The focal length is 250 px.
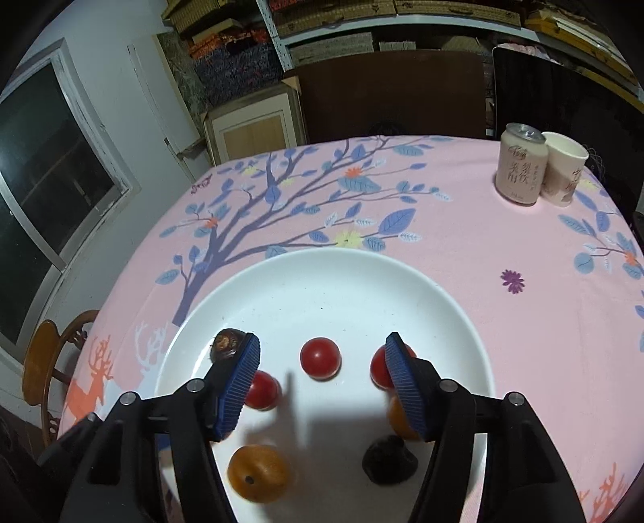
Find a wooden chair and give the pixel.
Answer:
[52, 362]

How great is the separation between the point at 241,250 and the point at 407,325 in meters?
0.217

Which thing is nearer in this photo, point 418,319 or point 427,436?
point 427,436

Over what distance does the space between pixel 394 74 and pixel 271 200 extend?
903 millimetres

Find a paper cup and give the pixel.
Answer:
(564, 169)

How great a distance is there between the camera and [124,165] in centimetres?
87.3

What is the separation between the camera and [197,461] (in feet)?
0.138

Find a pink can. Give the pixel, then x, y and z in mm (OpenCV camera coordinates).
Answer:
[521, 169], at (225, -120, 196)

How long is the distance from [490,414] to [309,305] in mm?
169

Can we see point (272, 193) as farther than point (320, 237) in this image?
Yes

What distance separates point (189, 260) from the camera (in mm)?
319

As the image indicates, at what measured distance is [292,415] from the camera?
0.161 metres

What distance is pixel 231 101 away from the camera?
1.054 meters

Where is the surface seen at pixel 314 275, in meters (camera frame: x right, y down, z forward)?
(-0.008, 0.001, 0.216)

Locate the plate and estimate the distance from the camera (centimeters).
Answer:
[342, 277], 20.8 centimeters

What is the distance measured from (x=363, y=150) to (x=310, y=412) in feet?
1.249

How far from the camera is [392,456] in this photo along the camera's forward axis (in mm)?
106

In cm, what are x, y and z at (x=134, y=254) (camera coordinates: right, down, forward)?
(-37.3, -3.8, 38.3)

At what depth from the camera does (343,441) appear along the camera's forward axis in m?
0.141

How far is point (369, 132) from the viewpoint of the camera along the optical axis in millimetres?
998

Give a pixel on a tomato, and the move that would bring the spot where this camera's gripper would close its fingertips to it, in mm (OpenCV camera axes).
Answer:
[320, 359], offset (-3, 20, 28)

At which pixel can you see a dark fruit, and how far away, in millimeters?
(388, 459), 105 millimeters

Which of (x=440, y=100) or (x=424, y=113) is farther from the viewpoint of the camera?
(x=424, y=113)
